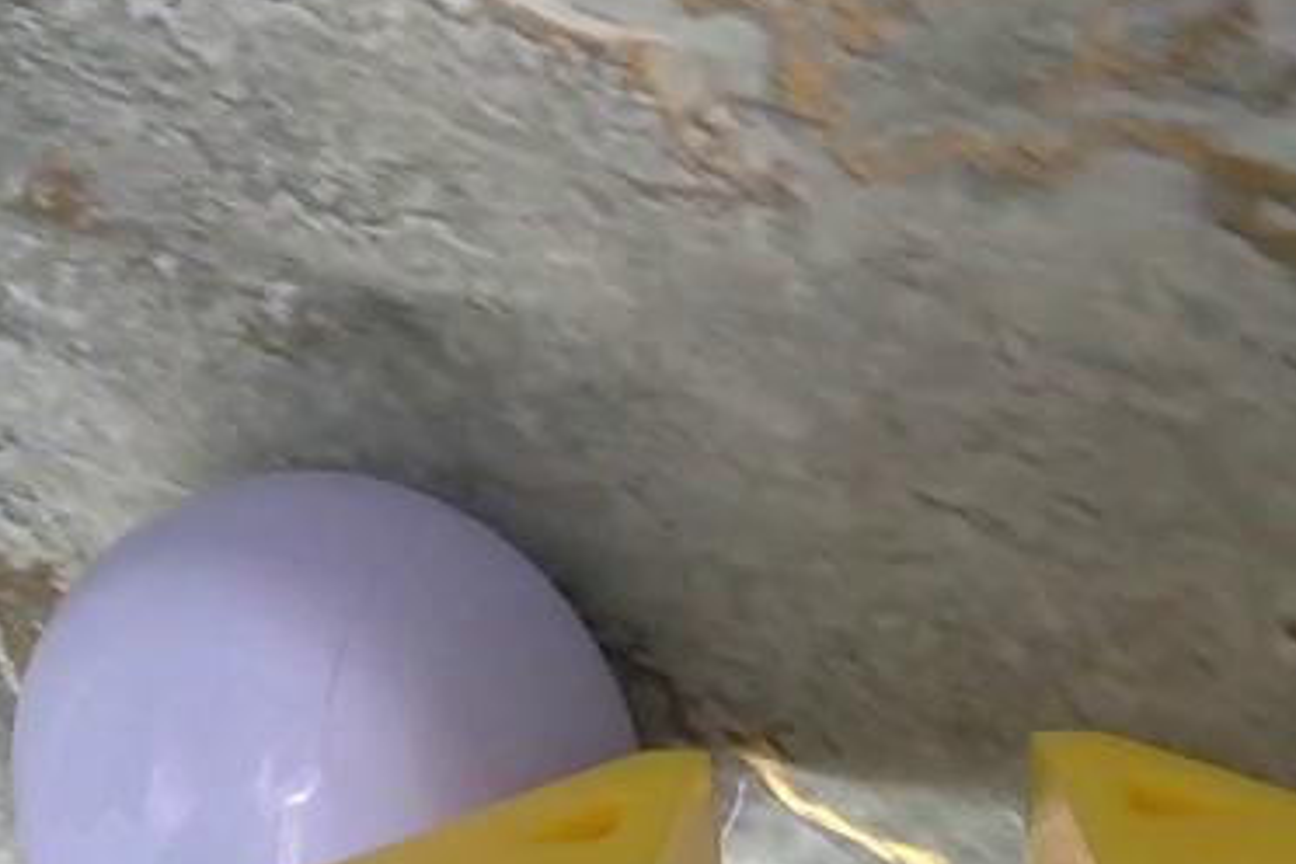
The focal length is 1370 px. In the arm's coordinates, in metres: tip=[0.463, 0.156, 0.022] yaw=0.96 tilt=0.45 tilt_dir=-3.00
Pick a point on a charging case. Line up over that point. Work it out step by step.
Charging case: at (311, 705)
Going straight down, the gripper lands at: (892, 768)
Offset right in the picture: about -0.032 m
Offset up in the picture: about 0.009 m
Picture right, in the arm's axes = (cos(yaw), sin(yaw)) = (cos(0.96), sin(0.96)) = (0.574, 0.819)
Picture up, in the arm's axes = (-sin(yaw), cos(yaw)) = (-0.819, 0.574)
Move = offset right * picture right + offset up * picture up = -0.032 * (0.574, 0.819) + 0.009 * (-0.819, 0.574) = (-0.026, -0.021) m
New position = tip + move = (0.463, 0.156) + (-0.026, -0.021) = (0.437, 0.135) m
Distance to move = sqrt((-0.026)^2 + (-0.021)^2) = 0.033 m
Lined up before moving (within 0.02 m)? 0.033 >= 0.02, so no
